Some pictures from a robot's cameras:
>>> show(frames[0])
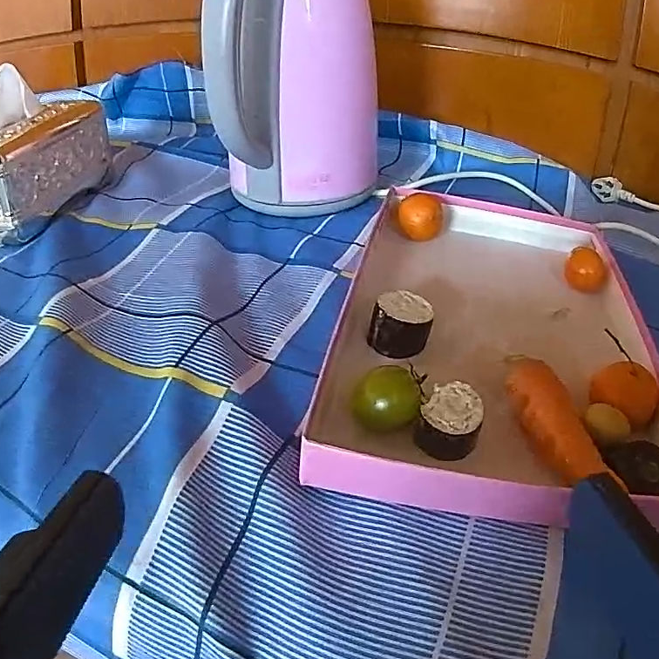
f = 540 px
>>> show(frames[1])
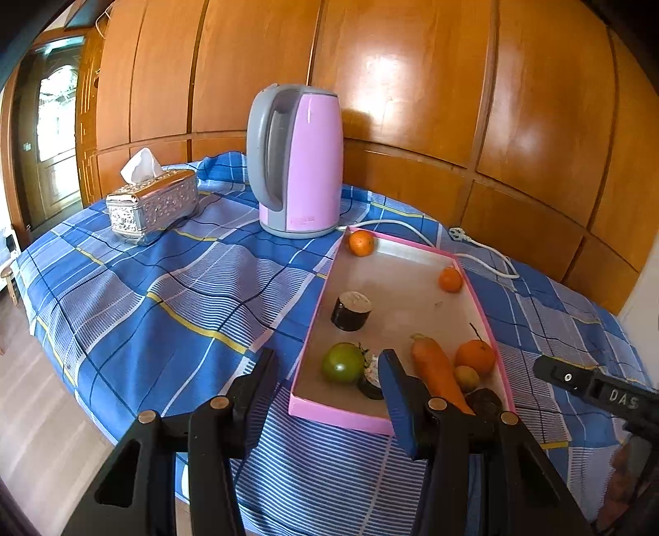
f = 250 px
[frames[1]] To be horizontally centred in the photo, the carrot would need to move left.
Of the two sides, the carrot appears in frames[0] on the right.
